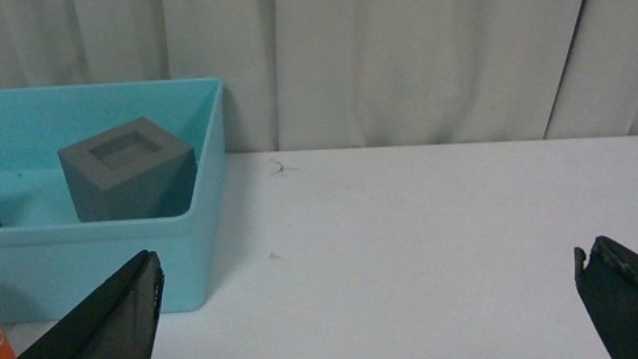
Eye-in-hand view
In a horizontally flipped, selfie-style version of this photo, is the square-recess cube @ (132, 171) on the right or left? right
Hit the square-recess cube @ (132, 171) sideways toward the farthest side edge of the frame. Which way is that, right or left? right
